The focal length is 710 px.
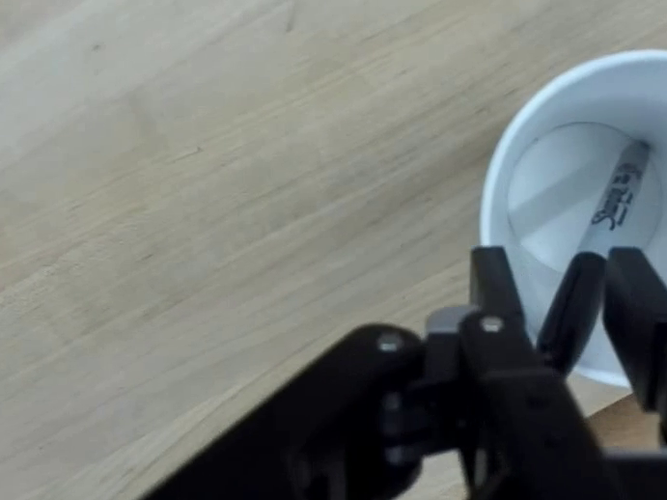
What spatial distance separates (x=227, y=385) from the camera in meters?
0.32

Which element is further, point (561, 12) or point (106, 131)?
point (106, 131)

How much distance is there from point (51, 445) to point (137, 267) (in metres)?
0.09

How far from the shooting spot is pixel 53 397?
1.093ft

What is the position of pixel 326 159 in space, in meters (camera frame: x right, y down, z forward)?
(-0.002, -0.038, 0.298)

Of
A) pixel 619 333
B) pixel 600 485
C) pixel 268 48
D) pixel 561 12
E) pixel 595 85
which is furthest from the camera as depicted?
pixel 268 48

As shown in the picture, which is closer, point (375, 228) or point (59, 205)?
point (375, 228)

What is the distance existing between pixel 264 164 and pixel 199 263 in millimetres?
51

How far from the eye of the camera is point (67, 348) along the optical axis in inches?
12.96

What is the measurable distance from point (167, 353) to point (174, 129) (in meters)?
0.10

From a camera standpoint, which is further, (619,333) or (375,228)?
(375,228)

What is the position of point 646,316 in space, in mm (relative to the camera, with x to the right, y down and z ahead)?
(63, 13, 136)

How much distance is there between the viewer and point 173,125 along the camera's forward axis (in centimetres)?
30.8

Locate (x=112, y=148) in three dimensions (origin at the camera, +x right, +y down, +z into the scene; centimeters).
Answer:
(-9.2, -4.3, 31.4)

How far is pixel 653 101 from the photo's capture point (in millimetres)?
215

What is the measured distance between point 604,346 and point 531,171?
4.20 inches

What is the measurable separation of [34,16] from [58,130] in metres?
0.05

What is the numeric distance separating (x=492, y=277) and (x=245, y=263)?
0.18 m

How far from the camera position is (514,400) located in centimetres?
9.6

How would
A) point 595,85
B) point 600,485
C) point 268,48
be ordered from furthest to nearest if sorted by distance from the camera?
point 268,48
point 595,85
point 600,485

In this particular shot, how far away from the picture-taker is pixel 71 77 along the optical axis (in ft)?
1.02

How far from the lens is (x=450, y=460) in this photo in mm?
306

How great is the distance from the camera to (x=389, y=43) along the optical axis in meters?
0.29
